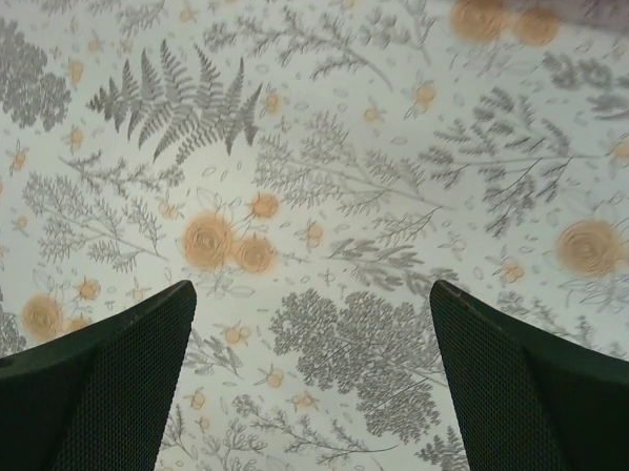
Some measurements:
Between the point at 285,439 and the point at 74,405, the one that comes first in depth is the point at 74,405.
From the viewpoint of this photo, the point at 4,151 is thirty-seven centimetres away.
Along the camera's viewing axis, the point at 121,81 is thirty-five centimetres out.
